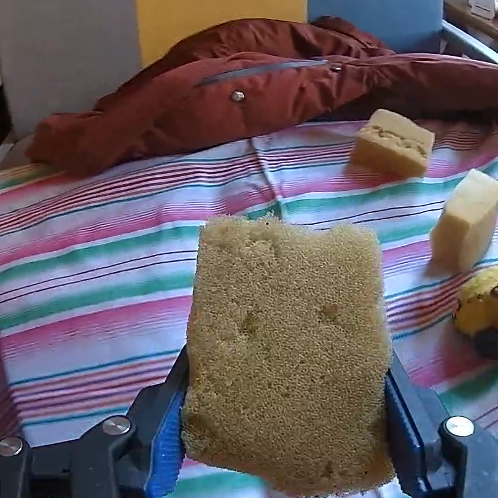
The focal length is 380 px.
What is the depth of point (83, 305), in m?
0.232
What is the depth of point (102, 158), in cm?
30.3
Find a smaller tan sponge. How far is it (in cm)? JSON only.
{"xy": [392, 145], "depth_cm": 31.3}
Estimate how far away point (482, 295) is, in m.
0.203
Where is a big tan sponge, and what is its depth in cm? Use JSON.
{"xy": [289, 339], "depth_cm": 9.8}
